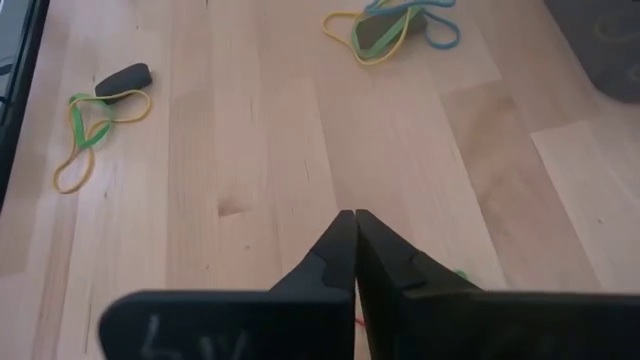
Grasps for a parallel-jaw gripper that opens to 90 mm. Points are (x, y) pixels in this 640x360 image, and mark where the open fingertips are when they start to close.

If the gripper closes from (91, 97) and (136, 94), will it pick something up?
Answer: No

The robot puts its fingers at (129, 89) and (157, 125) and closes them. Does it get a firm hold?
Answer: No

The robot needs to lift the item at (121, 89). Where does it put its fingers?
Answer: [[95, 112], [150, 61]]

